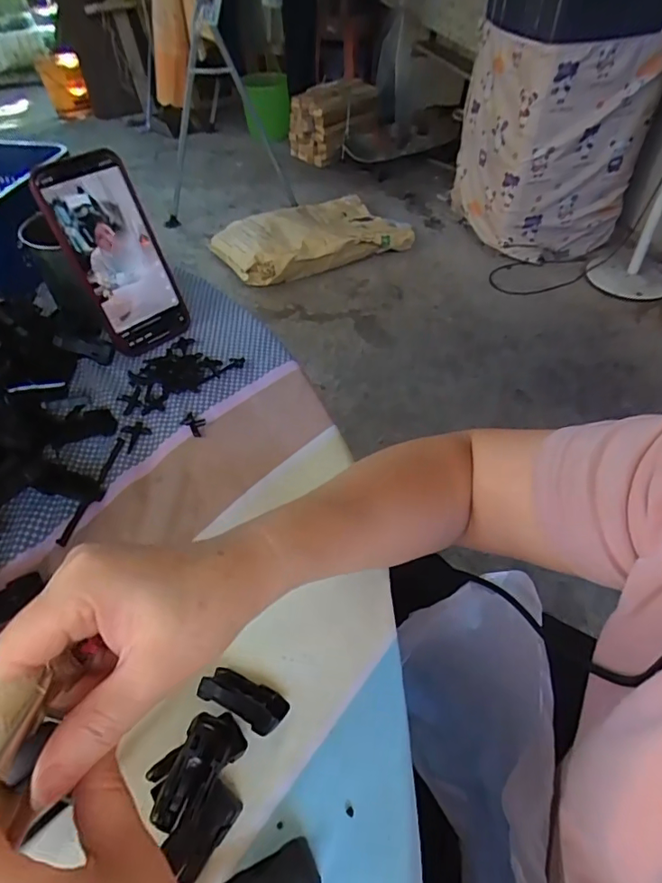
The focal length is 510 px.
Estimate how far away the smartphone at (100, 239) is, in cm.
44.4
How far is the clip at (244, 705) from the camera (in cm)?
27.0
